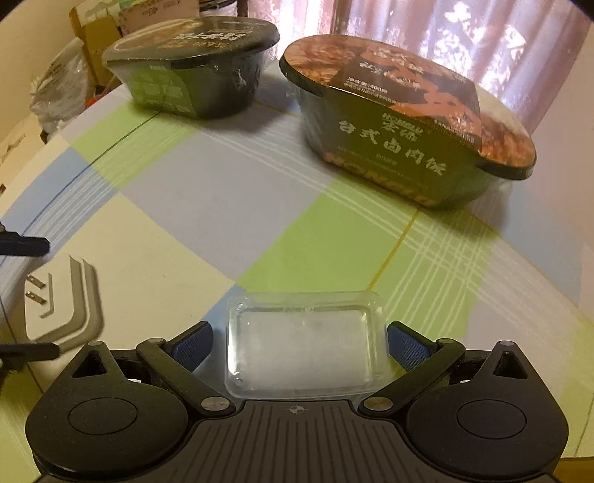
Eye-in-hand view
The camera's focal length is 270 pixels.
1. Depth of point (184, 95) from the viewer?
(A) 8.5 inches
(B) 4.8 inches
(C) 15.2 inches
(D) 27.1 inches
A
2. How far is point (411, 337) from where the picture was taken?
(A) 8.2 inches
(B) 4.1 inches
B
3. For this photo, is point (272, 221) or point (347, 349) closer to the camera?
(A) point (347, 349)
(B) point (272, 221)
A
4. how far behind point (463, 366), depth-wise, is point (219, 227)?
(A) 4.8 inches
(B) 9.7 inches
A
5. Work out how far point (269, 389) is from the camera's viewpoint.
(A) 10.1 inches
(B) 5.8 inches
B
6. Compute the norm of the vector from point (184, 95) to point (347, 349).
(A) 10.1 inches
(B) 20.6 inches
A
